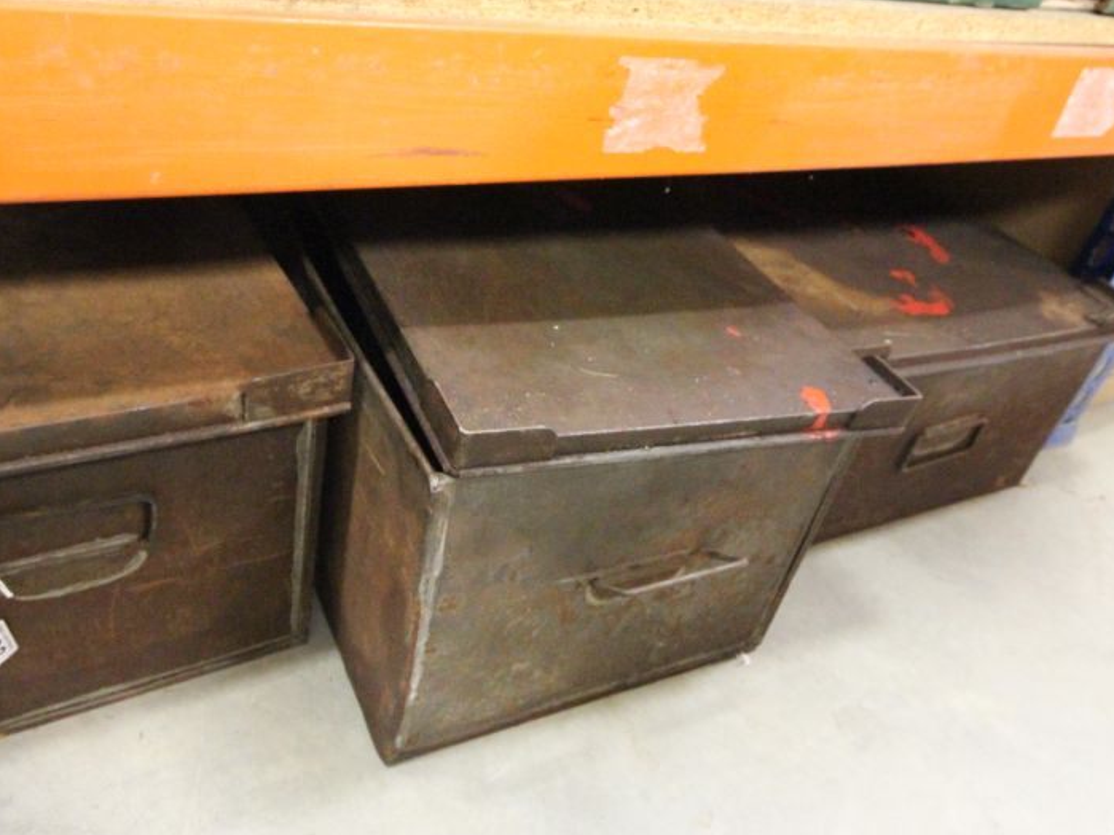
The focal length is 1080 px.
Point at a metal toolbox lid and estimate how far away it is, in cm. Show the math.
Position in the image: (588, 330)
Opposite edges: (348, 281), (907, 394)
Apparent size = √((907 − 348)² + (394 − 281)²) = 570 px
Real size ≈ 47.5 cm
Depth = focal length × real size ÷ apparent size = 1080 × 47.5 ÷ 570 = 90.0 cm
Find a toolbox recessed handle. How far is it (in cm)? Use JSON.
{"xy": [66, 545], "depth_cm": 84.1}
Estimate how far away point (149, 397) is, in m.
0.791
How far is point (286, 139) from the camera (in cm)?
67.2
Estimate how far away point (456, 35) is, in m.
0.687
